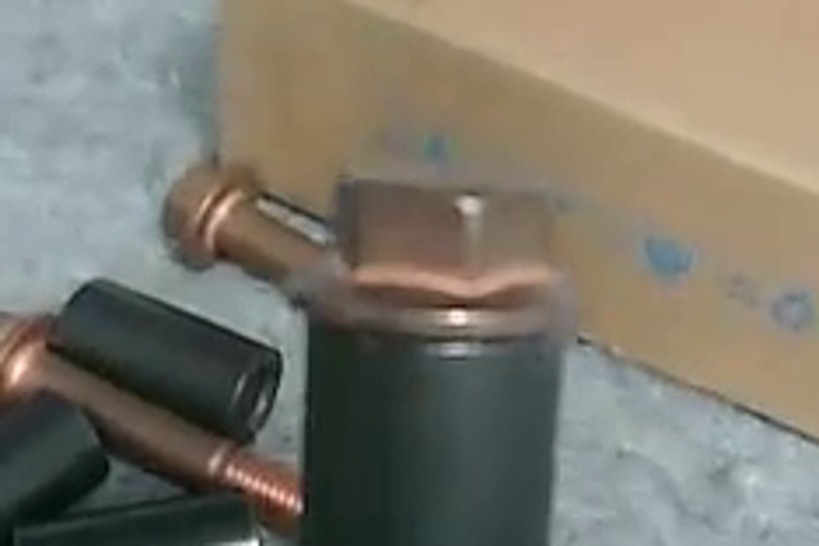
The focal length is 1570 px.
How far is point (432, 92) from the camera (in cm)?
26.2
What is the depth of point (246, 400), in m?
0.250
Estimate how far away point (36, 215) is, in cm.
28.9
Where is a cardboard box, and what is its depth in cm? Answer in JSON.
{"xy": [810, 29], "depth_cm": 36.3}
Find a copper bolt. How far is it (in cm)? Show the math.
Location: (211, 211)
Edges: (180, 176), (281, 283)
Span in the image = √((281 − 180)² + (283 − 176)²) = 147 px
Physical span ≈ 2.6 cm
Distance from the camera = focal length × physical span / span in the image = 1570 × 2.6 / 147 = 27.8 cm
